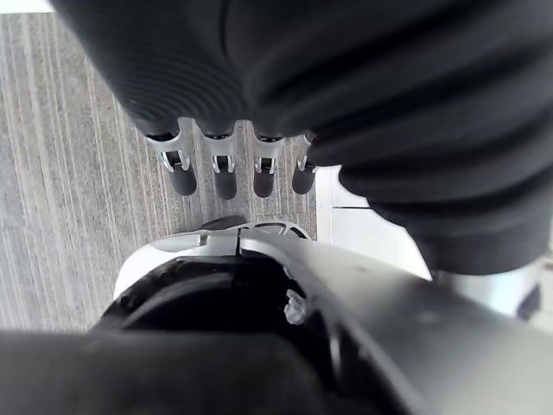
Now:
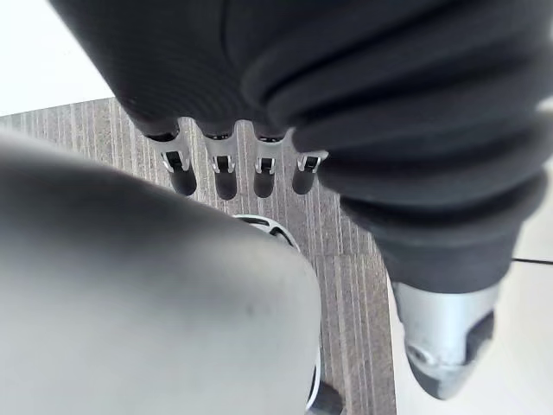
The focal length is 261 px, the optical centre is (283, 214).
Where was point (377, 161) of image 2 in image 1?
on the gripper
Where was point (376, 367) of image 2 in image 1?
hidden
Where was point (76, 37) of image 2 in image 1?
on the gripper
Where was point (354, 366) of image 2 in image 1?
hidden
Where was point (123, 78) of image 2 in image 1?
on the gripper
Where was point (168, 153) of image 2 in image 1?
on the gripper
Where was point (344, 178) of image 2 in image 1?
on the gripper
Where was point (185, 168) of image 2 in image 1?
on the gripper
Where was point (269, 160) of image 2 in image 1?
on the gripper
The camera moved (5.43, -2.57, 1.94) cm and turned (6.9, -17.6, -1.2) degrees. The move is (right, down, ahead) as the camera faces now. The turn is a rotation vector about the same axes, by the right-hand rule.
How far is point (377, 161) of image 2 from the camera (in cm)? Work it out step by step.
Match in image 1: it moves with the camera, so can't triangulate
Depth by eye ≈ 6.3 cm
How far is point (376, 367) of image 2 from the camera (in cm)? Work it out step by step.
Match in image 1: hidden, so can't triangulate
Depth by eye ≈ 58.9 cm
